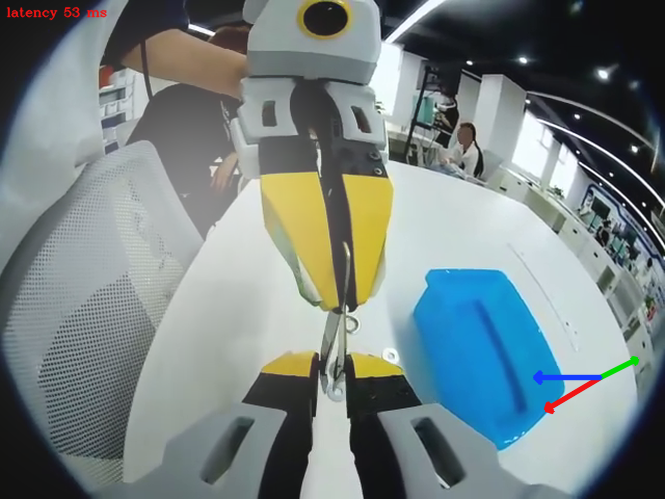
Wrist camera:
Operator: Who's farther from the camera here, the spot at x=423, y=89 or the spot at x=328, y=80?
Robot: The spot at x=423, y=89 is further.
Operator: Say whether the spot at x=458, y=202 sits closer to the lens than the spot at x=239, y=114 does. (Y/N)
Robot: N.
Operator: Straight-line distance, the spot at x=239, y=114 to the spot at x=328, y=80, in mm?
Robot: Straight line: 62 mm.
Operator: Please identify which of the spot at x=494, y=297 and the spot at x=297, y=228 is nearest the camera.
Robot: The spot at x=297, y=228, I think.
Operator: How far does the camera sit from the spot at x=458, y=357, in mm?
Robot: Somewhere near 133 mm.
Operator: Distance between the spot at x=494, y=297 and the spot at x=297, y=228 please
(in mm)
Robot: I get 255 mm.
